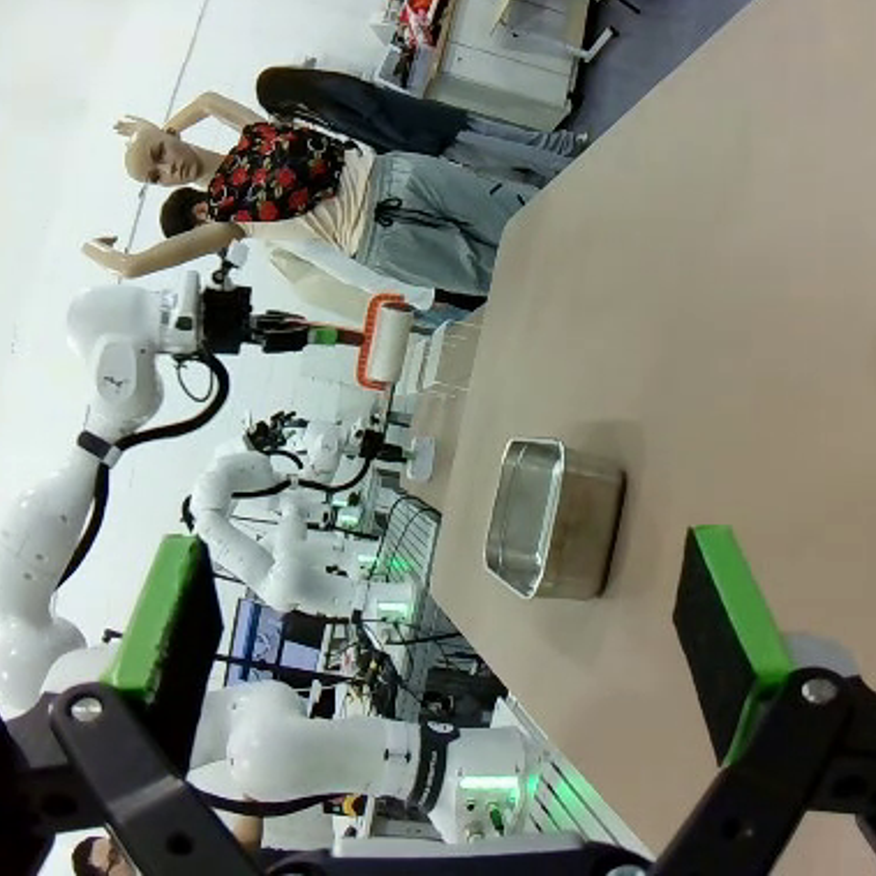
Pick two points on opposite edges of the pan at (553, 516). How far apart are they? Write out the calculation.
Real span ≈ 11.5 cm
Edge pixels: (539, 598), (569, 448)
Apparent span = sqrt((569 - 539)^2 + (598 - 448)^2) = 153 px
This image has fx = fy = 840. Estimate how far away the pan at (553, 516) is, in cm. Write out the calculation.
Distance = focal length * real span / apparent span = 840 * 11.5 / 153 = 63.1 cm
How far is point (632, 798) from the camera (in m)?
0.479
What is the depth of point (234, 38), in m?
4.353
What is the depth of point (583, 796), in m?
0.855
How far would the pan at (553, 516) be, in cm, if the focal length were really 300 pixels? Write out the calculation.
Distance = focal length * real span / apparent span = 300 * 11.5 / 153 = 22.5 cm
